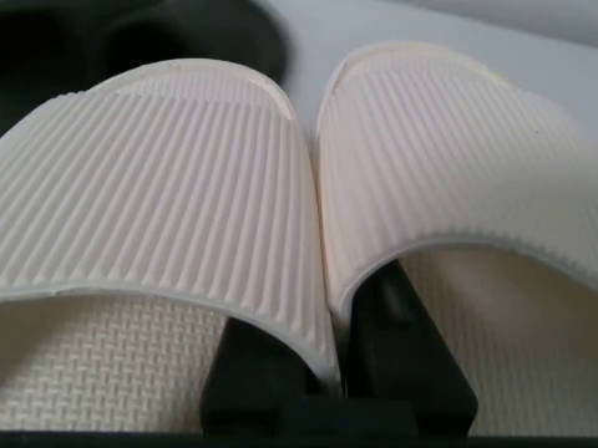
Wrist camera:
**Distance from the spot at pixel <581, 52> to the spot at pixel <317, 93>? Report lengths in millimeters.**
About 223 millimeters.

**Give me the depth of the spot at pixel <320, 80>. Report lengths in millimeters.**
About 314 millimeters.

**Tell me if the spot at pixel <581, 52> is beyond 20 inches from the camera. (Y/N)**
N.

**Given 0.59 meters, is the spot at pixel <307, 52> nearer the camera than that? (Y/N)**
Y.

